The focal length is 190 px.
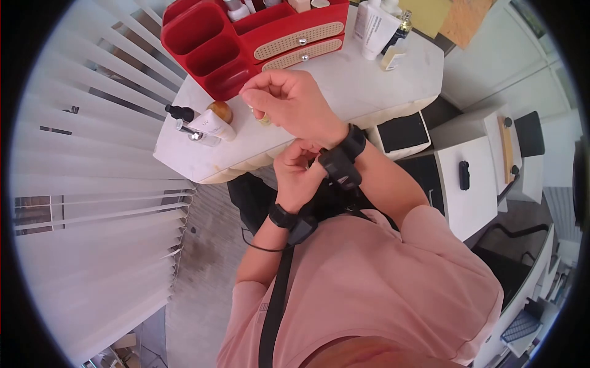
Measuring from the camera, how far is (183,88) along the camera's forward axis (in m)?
0.417

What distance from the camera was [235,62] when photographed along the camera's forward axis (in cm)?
32.4

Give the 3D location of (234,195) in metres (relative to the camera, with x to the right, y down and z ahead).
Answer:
(-0.244, 0.047, 0.679)

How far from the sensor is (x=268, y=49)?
0.979ft

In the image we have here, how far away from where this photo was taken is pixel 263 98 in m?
0.220

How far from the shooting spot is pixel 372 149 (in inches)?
11.23

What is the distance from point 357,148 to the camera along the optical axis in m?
0.253

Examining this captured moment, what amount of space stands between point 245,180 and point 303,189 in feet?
1.273

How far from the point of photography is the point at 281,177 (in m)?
0.315

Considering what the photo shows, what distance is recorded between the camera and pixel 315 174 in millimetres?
296

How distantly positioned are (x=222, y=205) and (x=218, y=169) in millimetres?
787

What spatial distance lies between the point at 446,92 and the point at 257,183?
134.3 cm

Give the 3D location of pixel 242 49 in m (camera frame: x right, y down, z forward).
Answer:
(-0.109, -0.257, 0.281)

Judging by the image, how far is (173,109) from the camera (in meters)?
0.286

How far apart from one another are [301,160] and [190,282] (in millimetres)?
1336

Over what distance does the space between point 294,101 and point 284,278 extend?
11.20 inches

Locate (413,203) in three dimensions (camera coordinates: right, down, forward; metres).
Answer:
(0.210, 0.038, 0.302)
